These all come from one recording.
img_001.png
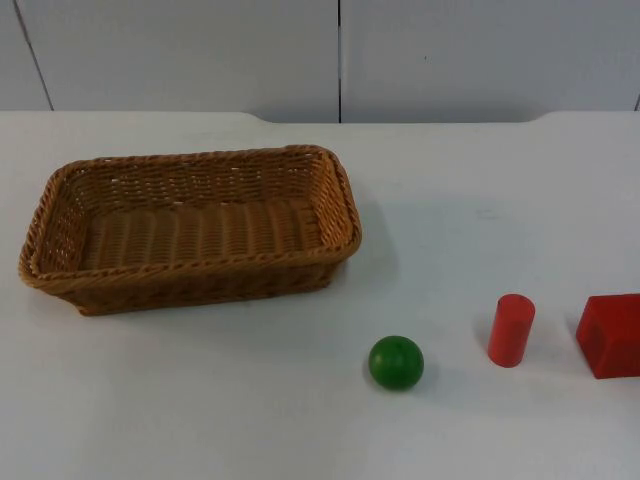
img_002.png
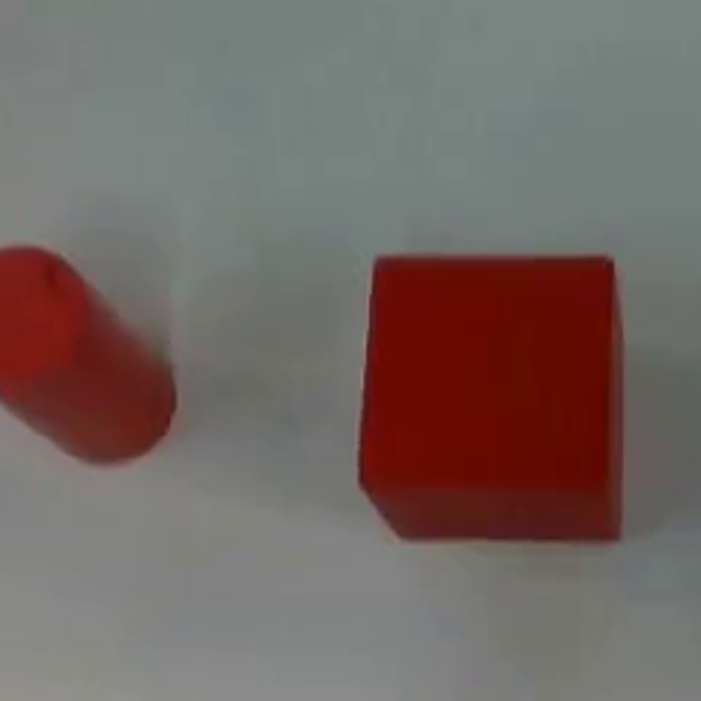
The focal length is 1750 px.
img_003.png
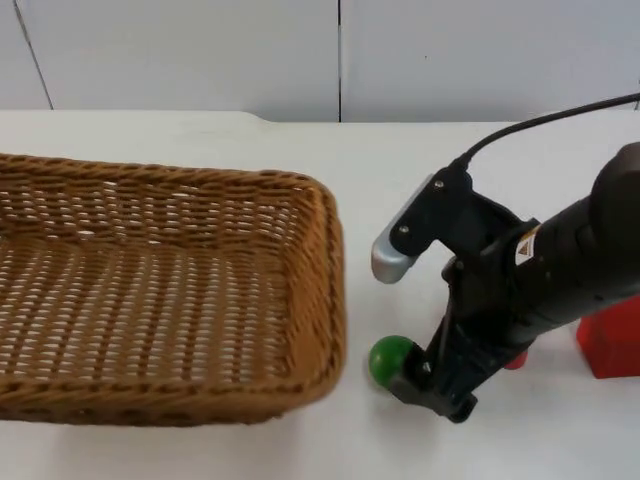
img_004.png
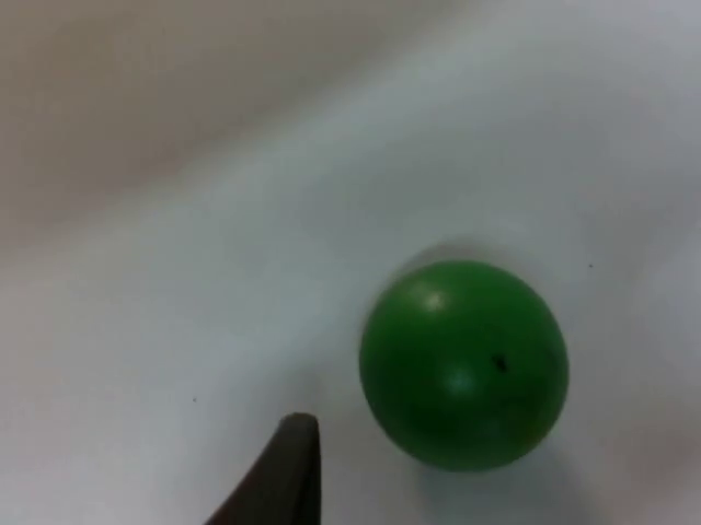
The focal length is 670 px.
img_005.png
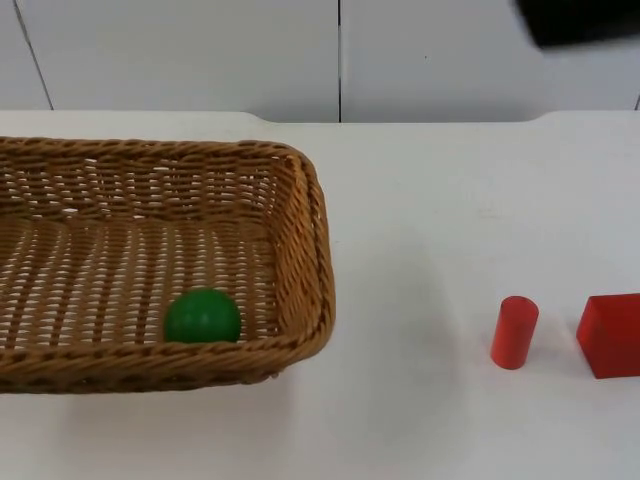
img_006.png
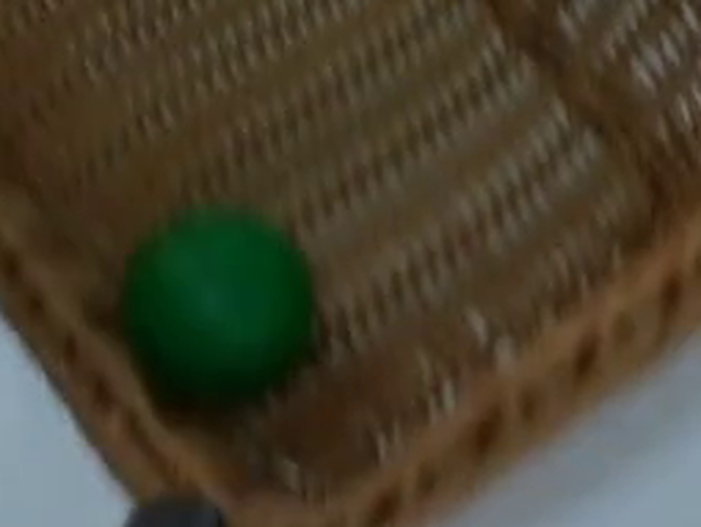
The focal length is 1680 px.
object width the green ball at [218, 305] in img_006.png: 54 mm
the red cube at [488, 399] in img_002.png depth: 326 mm
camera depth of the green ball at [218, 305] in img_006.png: 456 mm
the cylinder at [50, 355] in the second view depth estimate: 328 mm
